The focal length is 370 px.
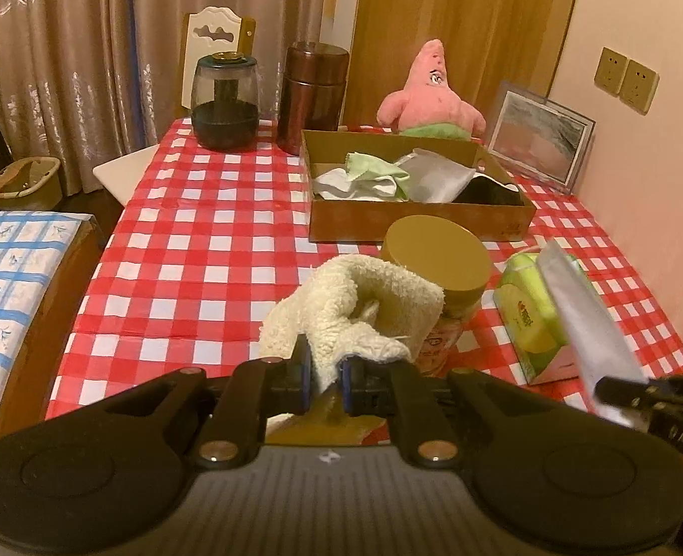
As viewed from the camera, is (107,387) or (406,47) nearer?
(107,387)

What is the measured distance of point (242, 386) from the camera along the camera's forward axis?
8.5 centimetres

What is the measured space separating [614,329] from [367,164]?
1.206 feet

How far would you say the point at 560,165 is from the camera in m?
0.65

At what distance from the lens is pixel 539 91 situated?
72.9cm

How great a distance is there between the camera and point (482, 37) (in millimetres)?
632

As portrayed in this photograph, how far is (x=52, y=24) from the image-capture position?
972 mm

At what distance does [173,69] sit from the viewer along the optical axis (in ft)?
4.28

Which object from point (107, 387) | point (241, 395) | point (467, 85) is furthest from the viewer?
point (467, 85)

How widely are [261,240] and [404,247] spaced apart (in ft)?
0.77

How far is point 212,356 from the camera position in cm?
33.4

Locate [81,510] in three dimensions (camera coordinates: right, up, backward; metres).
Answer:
(-0.039, -0.037, -0.038)

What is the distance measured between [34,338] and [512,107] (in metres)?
1.13

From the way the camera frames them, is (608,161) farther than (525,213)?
Yes

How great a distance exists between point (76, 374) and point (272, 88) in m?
1.44

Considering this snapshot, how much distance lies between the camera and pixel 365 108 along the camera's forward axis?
0.74m

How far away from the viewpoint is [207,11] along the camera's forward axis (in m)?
0.94

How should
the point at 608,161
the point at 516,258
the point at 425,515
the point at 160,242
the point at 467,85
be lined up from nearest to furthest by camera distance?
the point at 425,515 → the point at 516,258 → the point at 160,242 → the point at 608,161 → the point at 467,85

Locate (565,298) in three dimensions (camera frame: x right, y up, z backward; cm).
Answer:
(16.0, -1.7, -23.2)

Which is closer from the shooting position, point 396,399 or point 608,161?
point 396,399

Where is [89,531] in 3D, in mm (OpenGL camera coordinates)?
(-35, -38, -35)

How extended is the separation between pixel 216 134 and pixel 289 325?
1.731 feet

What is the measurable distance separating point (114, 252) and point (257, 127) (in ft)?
1.16
